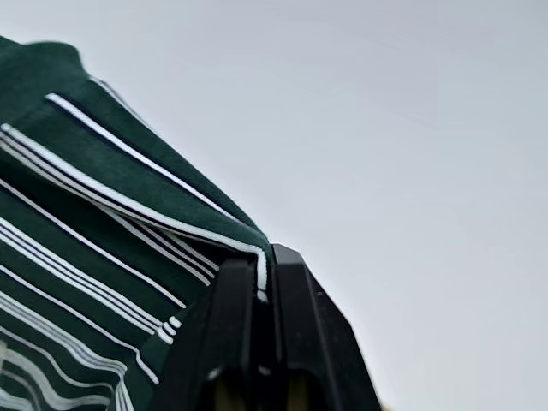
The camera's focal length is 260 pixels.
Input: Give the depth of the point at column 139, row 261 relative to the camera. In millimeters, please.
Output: 101 millimeters from the camera.
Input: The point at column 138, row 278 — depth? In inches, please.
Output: 4.0 inches.
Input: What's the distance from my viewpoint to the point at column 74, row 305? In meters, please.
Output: I'd say 0.105 meters.
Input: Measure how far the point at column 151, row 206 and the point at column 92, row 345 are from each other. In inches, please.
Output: Looks like 2.8 inches.
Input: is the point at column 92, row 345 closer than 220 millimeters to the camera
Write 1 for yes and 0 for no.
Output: 1
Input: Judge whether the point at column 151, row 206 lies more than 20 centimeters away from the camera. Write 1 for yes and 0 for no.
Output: 0
